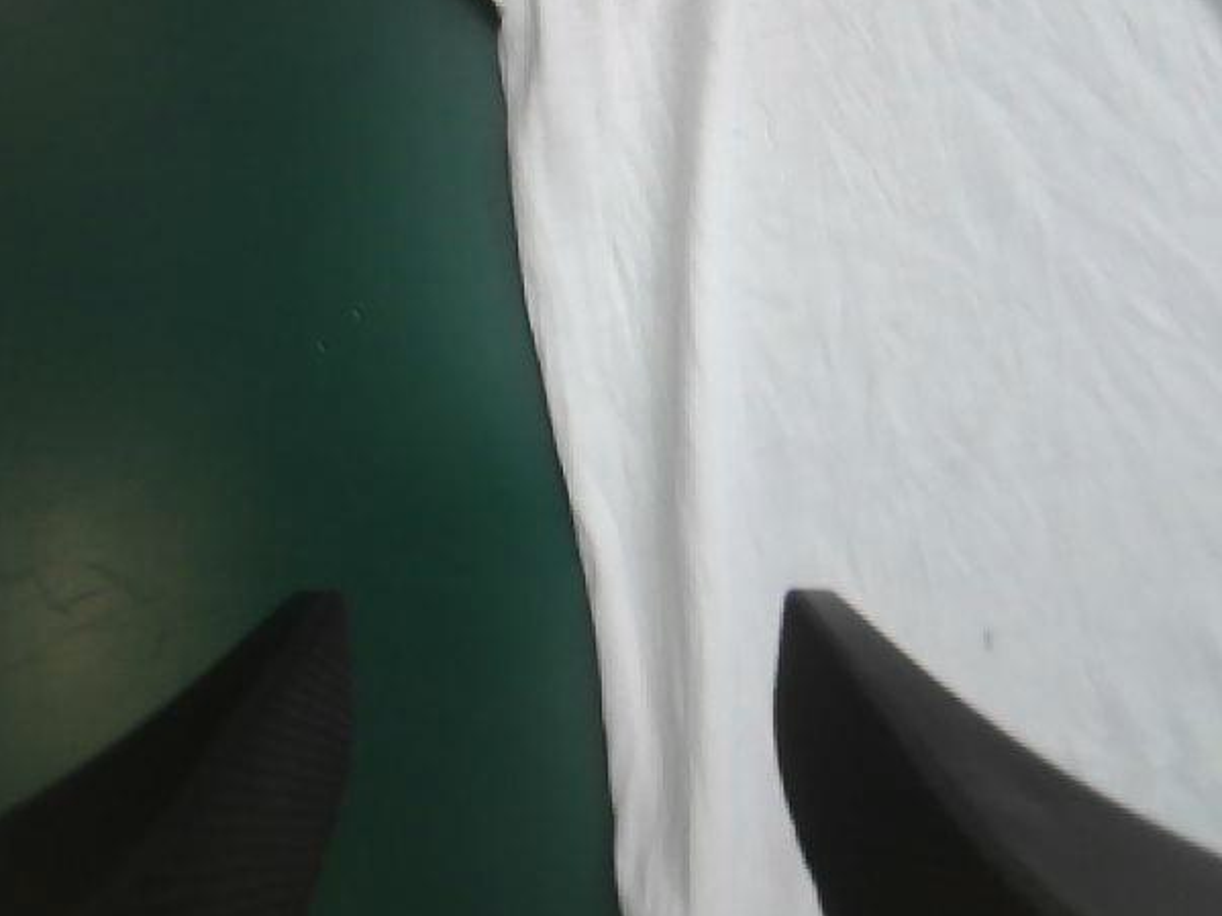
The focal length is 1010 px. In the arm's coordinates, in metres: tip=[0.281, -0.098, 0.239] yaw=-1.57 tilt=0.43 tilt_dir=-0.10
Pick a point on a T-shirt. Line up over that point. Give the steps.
T-shirt: pixel (876, 323)
Where the gripper would land: (541, 549)
Gap right in the picture ≈ 0.096 m
Gap up in the picture ≈ 0.061 m
Picture right, in the arm's axes = (cos(yaw), sin(yaw)) = (cos(-1.57), sin(-1.57)) = (0.001, -1.000)
Picture up, in the arm's axes = (-sin(yaw), cos(yaw)) = (1.000, 0.001)
Move = gap right × picture right + gap up × picture up = 0.096 × (0.001, -1.000) + 0.061 × (1.000, 0.001) = (0.061, -0.096) m
Target = tip + move = (0.281, -0.098) + (0.061, -0.096) = (0.342, -0.194) m
Distance to move = √(0.061² + (-0.096)²) = 0.114 m
Lined up already (within 0.02 m)? 0.114 ≥ 0.02, so no
